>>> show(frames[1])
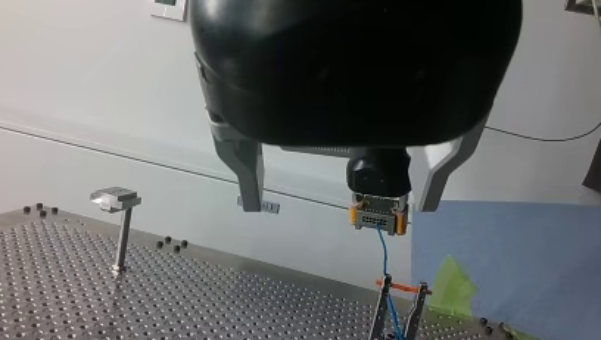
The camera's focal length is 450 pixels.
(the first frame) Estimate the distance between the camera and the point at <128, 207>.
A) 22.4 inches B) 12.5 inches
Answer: A)
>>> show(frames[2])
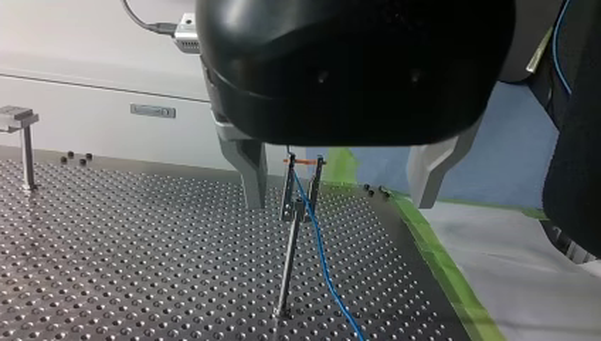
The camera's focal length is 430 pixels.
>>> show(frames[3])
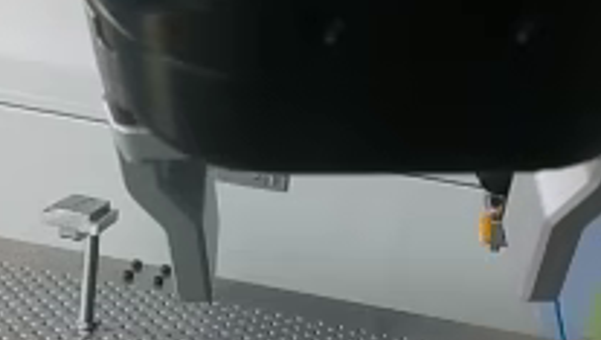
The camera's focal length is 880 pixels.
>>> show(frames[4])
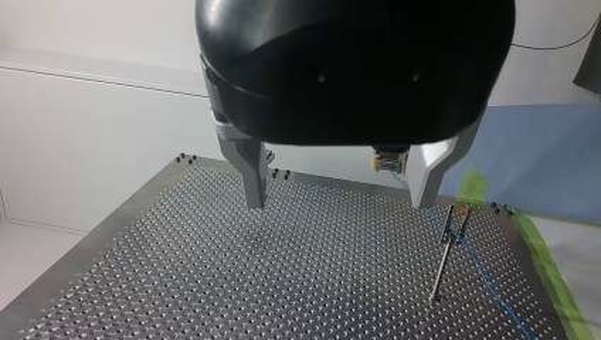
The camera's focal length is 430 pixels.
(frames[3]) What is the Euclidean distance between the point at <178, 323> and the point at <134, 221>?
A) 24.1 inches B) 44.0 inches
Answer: A)
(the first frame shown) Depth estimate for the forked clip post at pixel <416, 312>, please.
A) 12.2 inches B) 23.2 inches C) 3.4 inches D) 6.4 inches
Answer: A)
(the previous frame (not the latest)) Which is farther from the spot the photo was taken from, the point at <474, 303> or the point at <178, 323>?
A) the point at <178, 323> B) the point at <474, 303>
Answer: B)
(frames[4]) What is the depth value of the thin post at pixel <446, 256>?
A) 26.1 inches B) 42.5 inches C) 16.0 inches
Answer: A)
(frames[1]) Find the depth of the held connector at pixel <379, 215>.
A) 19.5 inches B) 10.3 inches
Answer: A)
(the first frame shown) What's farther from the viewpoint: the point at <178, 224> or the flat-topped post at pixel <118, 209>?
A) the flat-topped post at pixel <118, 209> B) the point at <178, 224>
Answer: B)
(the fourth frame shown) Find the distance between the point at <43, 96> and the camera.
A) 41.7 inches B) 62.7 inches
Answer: B)
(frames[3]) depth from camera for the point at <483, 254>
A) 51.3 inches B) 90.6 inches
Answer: A)
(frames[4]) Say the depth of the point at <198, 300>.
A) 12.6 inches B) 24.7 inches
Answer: B)
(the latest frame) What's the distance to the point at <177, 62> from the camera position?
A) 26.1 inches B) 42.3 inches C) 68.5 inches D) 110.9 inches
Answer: C)
